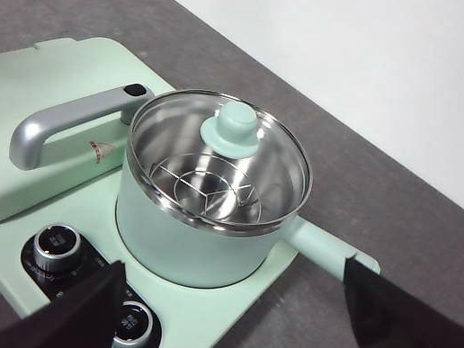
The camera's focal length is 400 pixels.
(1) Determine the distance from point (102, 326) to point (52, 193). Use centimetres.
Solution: approximately 27.7cm
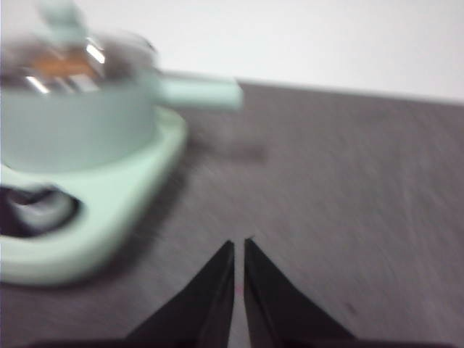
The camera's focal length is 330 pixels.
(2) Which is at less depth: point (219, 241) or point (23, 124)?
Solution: point (23, 124)
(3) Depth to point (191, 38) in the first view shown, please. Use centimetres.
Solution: approximately 75.2cm
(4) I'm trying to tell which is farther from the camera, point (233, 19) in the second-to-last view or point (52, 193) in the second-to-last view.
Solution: point (233, 19) in the second-to-last view
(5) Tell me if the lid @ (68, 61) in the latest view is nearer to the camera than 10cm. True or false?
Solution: false
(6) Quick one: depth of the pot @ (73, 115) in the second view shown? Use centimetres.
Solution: approximately 25.9cm
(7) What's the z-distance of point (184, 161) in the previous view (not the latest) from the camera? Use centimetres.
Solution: approximately 39.0cm
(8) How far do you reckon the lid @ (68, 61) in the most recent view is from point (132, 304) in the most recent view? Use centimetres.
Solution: approximately 21.4cm
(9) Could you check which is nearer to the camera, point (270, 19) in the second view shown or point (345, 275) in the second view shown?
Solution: point (345, 275) in the second view shown
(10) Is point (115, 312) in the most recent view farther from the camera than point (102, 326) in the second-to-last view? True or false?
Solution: true
